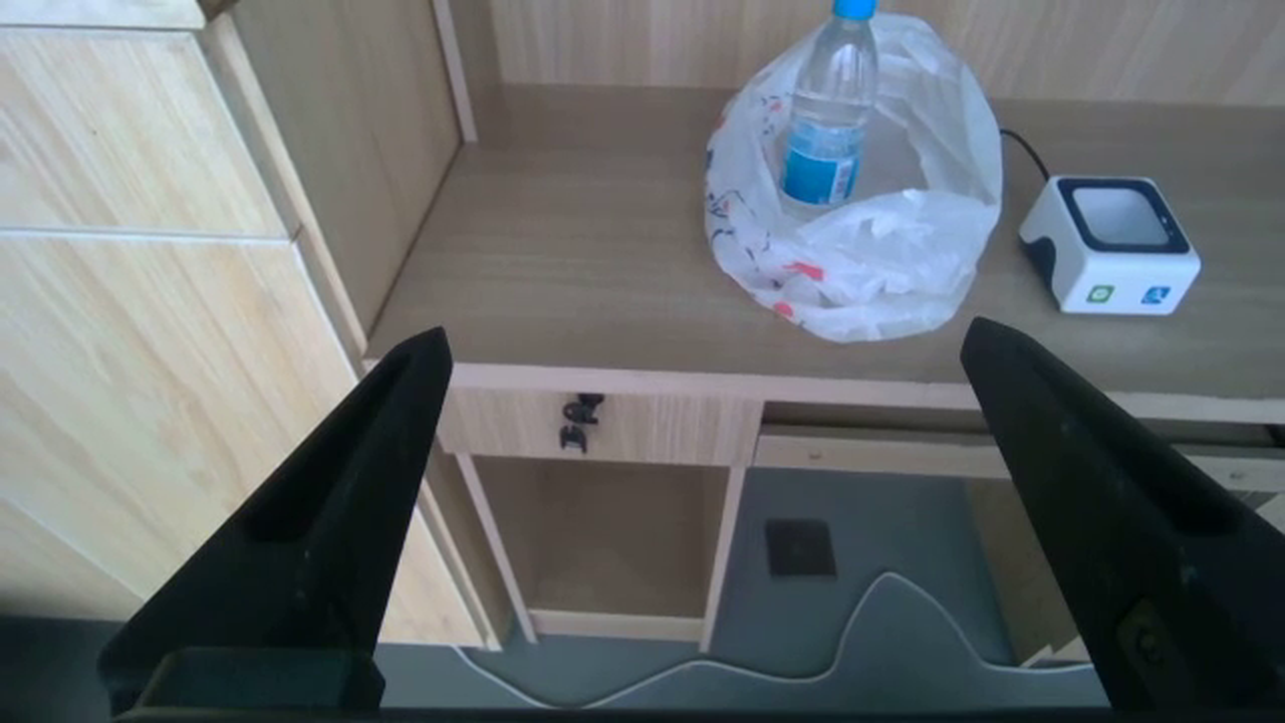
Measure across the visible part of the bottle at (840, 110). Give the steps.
Real span ~ 5.8 cm
Edges: (794, 99), (868, 117)
Span in the image = sqrt((868 - 794)**2 + (117 - 99)**2) = 76 px
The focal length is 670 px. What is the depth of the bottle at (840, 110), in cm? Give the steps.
Depth = focal length * real span / span in the image = 670 * 5.8 / 76 = 51.1 cm
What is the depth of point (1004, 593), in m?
1.08
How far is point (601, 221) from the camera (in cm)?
61.7
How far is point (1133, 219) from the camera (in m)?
0.55
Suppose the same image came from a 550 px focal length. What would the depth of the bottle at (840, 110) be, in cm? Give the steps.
Depth = focal length * real span / span in the image = 550 * 5.8 / 76 = 42.0 cm
